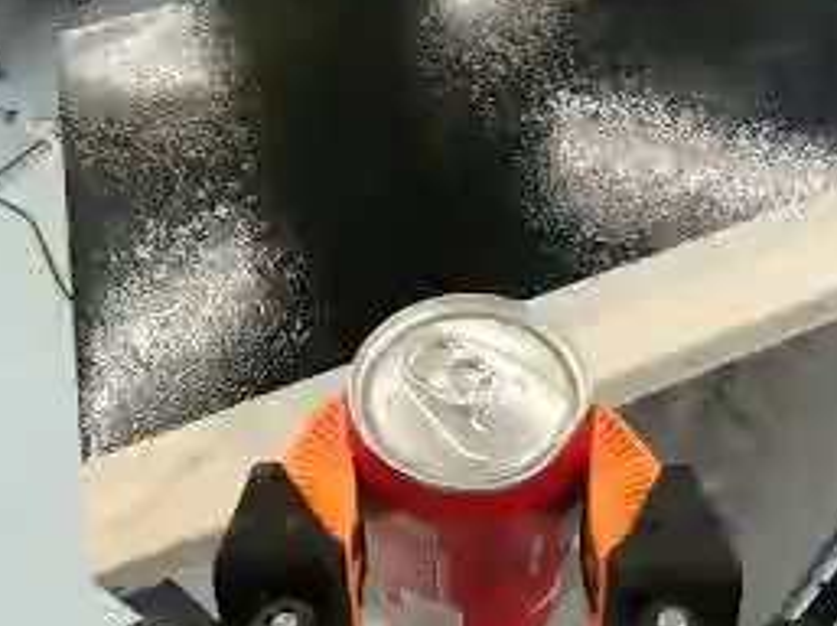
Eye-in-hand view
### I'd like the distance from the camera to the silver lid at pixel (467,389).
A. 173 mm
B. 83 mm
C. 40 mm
A. 173 mm

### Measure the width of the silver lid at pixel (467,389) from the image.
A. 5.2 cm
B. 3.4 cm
A. 5.2 cm

